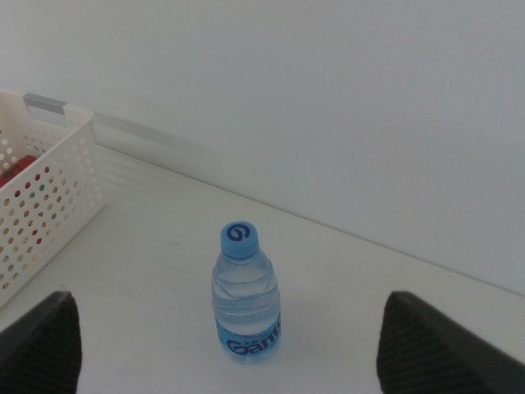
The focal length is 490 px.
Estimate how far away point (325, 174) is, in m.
0.551
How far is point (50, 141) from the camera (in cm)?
68.5
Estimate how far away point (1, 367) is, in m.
0.082
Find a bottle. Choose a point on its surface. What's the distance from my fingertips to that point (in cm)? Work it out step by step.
Where the fingertips would meet: pixel (226, 333), depth ≈ 11.9 cm
Bottle: pixel (243, 280), depth ≈ 41.6 cm
Ahead = object depth − fingertip depth = 41.6 − 11.9 = 29.7 cm
Right of the fingertips ≈ 3.2 cm
Down from the fingertips ≈ 3.6 cm
Straight-line distance = √(ahead² + right² + down²) = √(29.7² + 3.2² + 3.6²) = 30.1 cm
